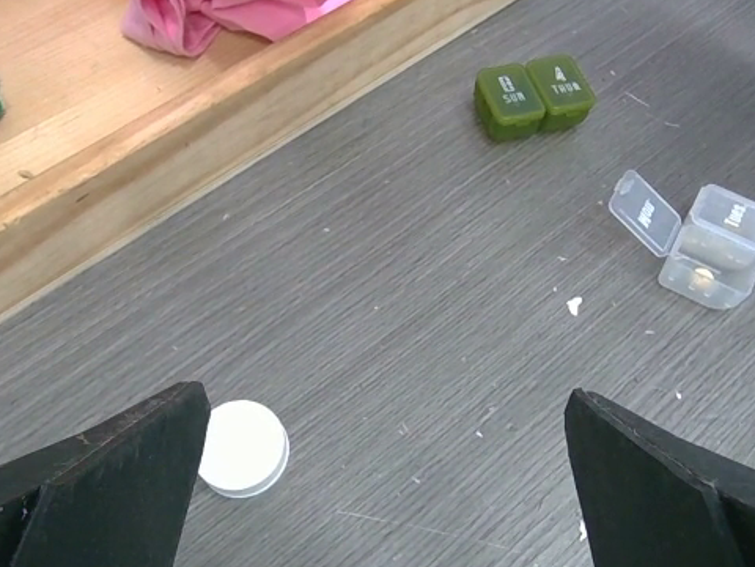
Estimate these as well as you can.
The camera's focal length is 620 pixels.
the green box at <510, 106> separation from fingertips: 9.2 inches
